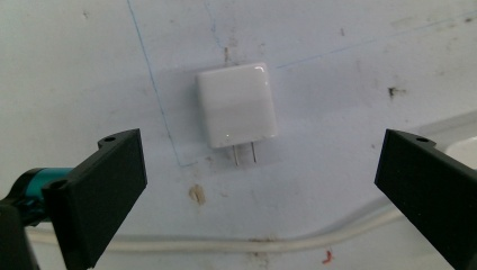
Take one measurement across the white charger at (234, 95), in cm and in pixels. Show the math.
True span ≈ 4.8 cm
Edge pixels: (229, 67), (244, 143)
Span in pixels = √((244 - 229)² + (143 - 67)²) = 77 px
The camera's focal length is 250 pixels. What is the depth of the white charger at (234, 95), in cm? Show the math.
Distance from the camera = focal length · true span / span in pixels = 250 · 4.8 / 77 = 15.6 cm
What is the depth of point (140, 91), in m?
0.18
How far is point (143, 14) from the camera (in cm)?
17.3
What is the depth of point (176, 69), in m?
0.18
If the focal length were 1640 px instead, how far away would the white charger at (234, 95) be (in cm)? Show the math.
Distance from the camera = focal length · true span / span in pixels = 1640 · 4.8 / 77 = 102.2 cm
